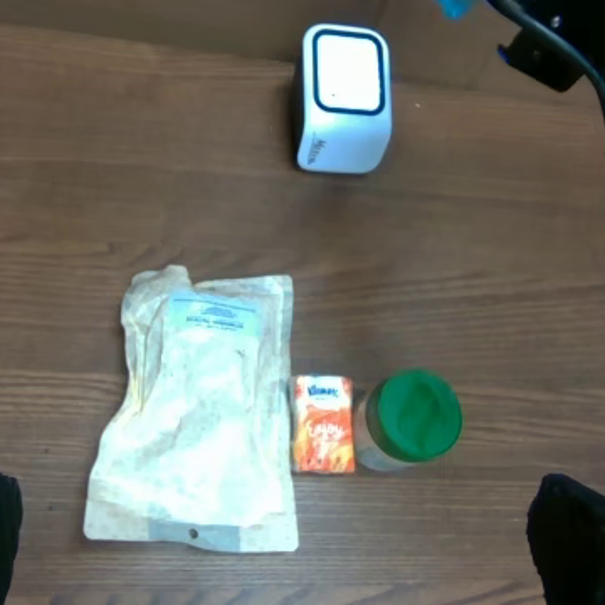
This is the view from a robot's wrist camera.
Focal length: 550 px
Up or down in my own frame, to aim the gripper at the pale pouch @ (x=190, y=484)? Down
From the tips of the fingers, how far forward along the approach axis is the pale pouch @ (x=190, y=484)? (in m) 0.232 m
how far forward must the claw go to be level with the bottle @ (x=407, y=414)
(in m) 0.248 m
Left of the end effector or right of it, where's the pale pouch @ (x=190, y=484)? Left
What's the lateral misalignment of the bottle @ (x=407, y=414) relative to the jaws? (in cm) Right by 10.0 cm
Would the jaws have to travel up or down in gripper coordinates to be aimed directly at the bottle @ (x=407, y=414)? Down
